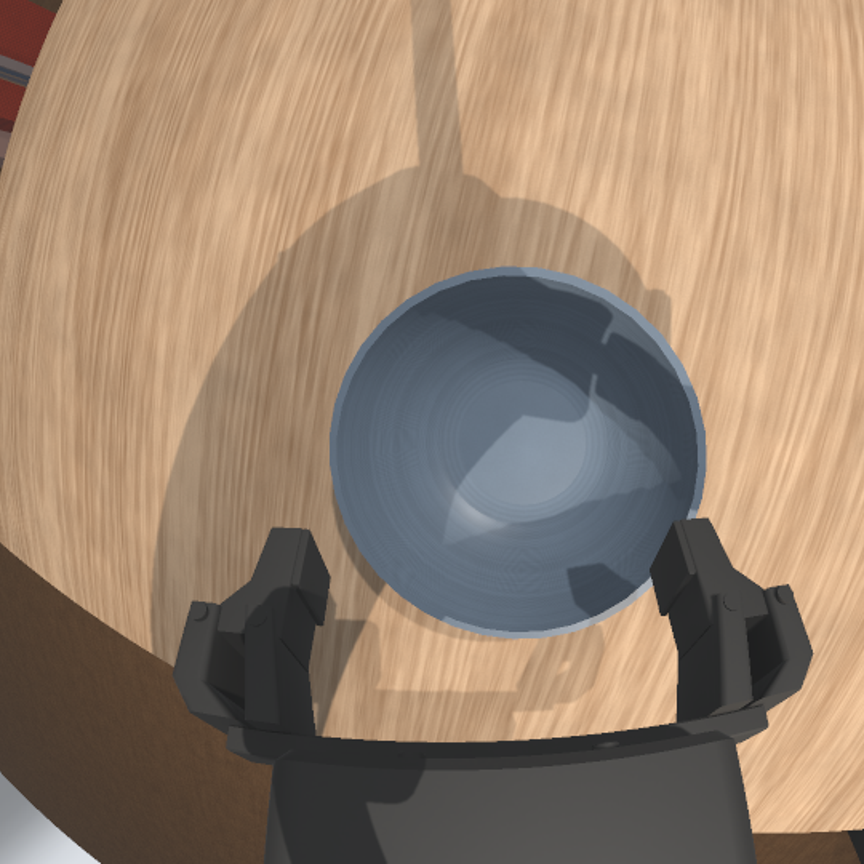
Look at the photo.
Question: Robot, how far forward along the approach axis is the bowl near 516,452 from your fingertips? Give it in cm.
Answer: 7.3

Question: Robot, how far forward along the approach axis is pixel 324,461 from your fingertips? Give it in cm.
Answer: 8.6

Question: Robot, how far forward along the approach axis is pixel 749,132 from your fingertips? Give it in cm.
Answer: 13.9

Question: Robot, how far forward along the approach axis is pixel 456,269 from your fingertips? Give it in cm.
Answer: 12.3

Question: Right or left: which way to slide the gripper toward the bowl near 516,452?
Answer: right

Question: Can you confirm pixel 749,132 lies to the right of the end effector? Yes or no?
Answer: Yes

